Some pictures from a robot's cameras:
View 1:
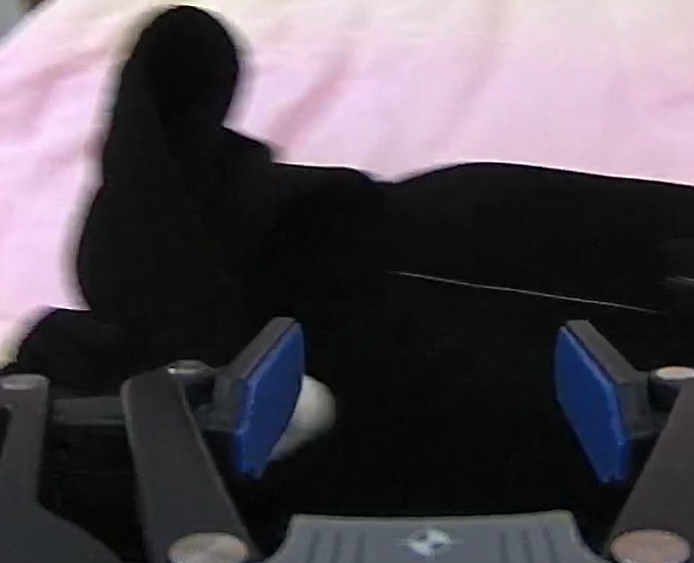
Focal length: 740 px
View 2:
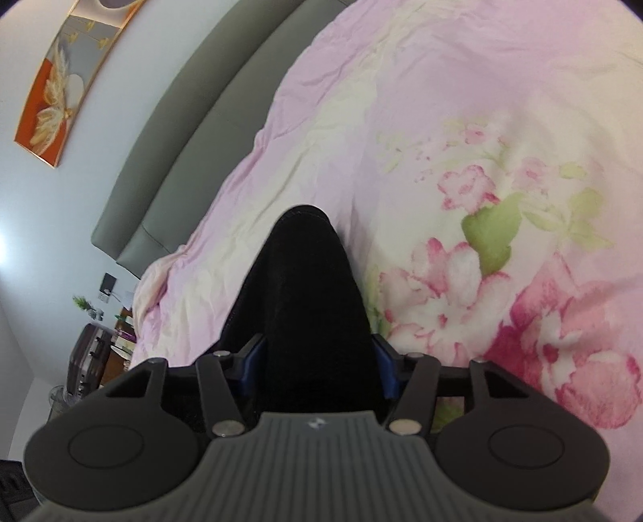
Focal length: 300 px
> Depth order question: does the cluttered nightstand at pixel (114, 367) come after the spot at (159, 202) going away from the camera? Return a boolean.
true
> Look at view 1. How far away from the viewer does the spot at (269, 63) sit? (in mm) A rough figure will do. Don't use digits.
five hundred thirty-five millimetres
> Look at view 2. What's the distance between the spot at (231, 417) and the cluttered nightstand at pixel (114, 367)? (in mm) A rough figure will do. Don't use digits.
two thousand two hundred two millimetres
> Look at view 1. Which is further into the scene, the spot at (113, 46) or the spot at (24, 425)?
the spot at (113, 46)
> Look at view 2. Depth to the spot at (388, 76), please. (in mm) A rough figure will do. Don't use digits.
three hundred fifty millimetres
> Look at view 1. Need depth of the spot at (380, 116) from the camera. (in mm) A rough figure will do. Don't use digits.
four hundred fifty-three millimetres
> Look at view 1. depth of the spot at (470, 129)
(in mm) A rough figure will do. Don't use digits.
four hundred twenty-one millimetres
